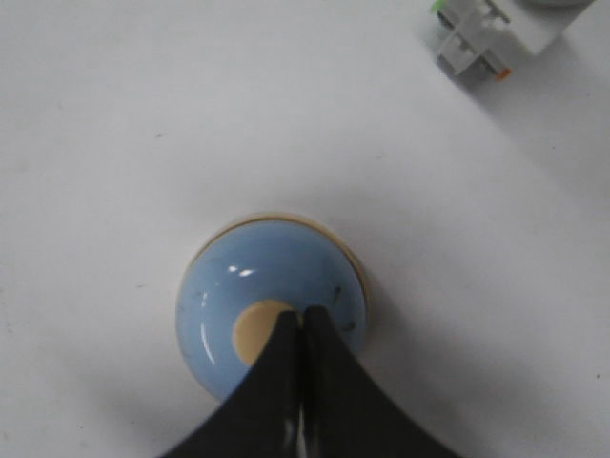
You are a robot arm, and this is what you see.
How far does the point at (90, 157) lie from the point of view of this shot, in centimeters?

16.1 cm

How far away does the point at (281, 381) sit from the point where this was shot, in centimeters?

8.1 cm

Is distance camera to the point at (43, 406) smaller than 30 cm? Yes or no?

yes

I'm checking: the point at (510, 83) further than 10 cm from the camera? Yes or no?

yes

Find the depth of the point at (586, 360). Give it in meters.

0.172 m

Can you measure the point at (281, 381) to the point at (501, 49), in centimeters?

10.4 cm

